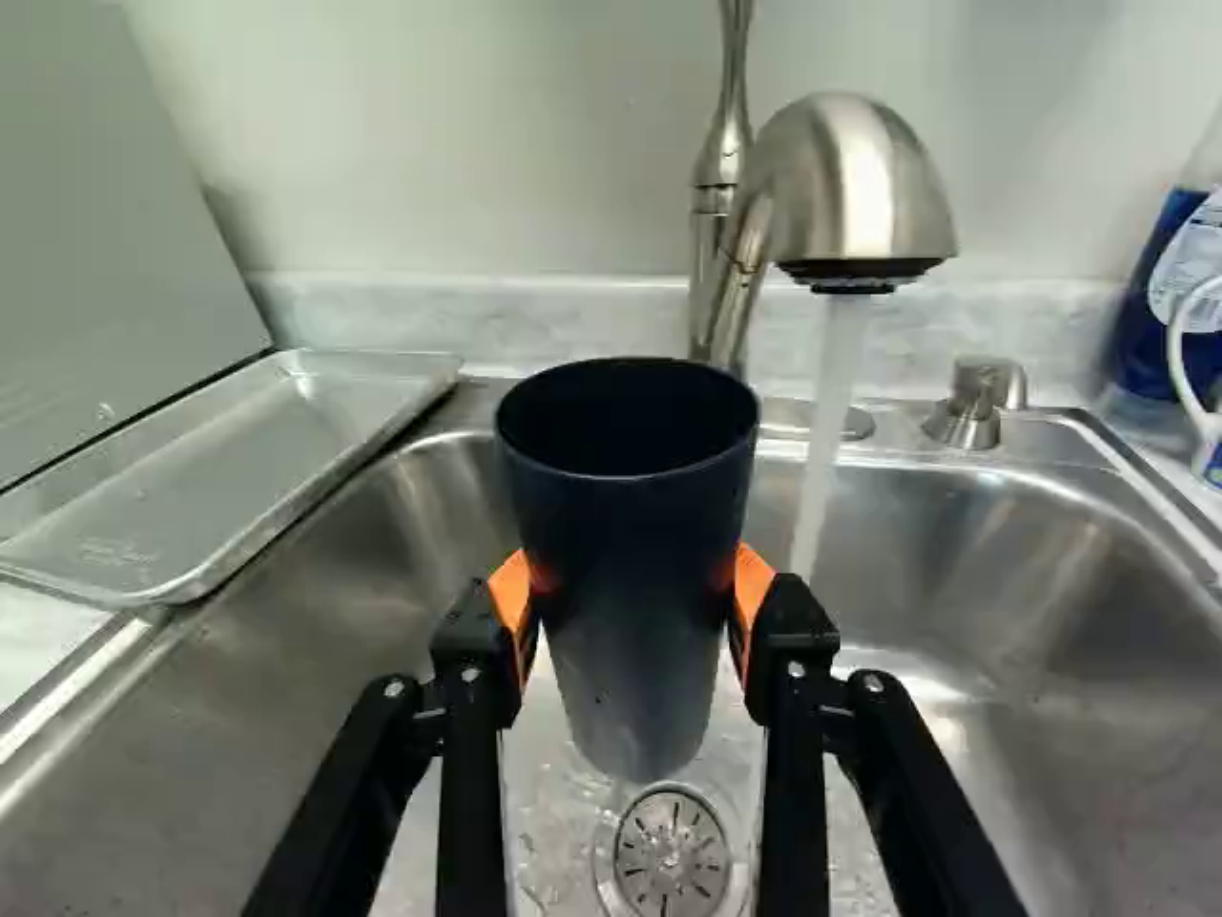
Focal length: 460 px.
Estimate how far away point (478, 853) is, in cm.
8.5
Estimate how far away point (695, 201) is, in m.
0.30
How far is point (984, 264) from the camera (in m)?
0.39
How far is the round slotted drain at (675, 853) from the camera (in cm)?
34.4
